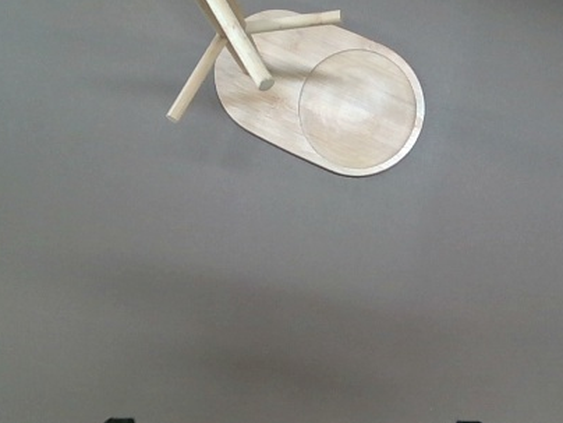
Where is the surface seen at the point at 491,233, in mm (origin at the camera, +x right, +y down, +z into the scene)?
(220, 23, 548)

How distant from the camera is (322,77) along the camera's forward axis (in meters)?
0.546

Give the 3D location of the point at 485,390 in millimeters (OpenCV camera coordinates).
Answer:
(219, 192, 556)

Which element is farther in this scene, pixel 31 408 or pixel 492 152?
pixel 31 408

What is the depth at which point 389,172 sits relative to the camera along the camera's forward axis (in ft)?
1.812

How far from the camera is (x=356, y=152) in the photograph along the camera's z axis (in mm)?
547

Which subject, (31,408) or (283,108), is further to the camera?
(31,408)

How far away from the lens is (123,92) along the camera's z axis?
0.569m

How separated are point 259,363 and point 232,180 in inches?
7.65

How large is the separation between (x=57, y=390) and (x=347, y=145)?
0.399 metres

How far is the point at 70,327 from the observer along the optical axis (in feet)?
1.915

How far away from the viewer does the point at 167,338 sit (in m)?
0.577

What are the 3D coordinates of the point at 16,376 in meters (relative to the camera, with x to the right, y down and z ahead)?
(-0.279, 0.174, 0.590)

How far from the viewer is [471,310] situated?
0.553 metres

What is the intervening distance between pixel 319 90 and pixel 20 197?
32.7cm

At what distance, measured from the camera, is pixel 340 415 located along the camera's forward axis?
1.865ft

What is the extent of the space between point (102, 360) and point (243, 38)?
1.363 feet

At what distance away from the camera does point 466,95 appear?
0.543 m

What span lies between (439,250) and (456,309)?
0.065 m

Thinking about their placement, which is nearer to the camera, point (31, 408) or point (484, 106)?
point (484, 106)

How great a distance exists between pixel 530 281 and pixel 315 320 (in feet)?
0.758
